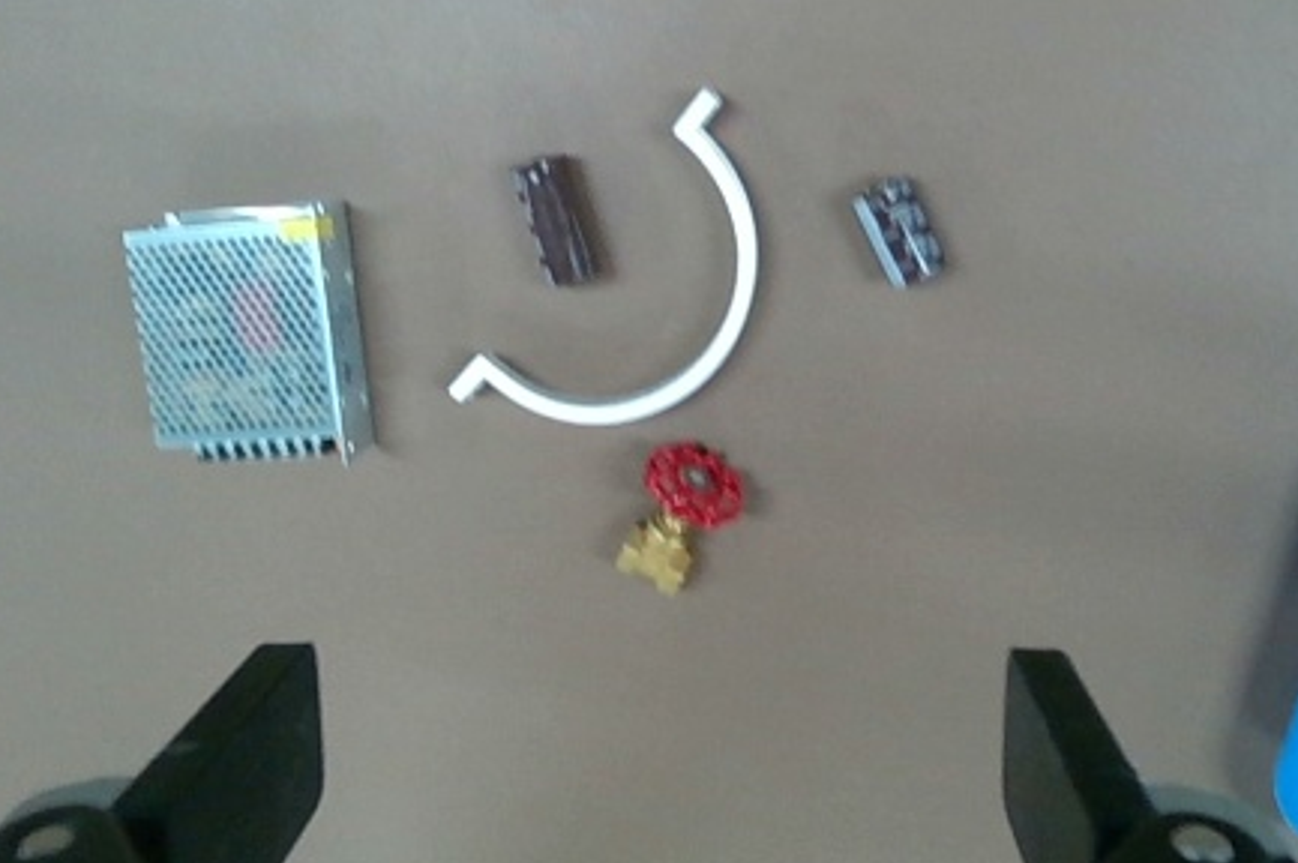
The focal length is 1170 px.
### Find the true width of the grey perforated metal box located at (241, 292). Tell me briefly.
About 4.2 inches across.

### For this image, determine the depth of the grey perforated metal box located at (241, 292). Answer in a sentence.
It's roughly 22.3 inches from the lens.

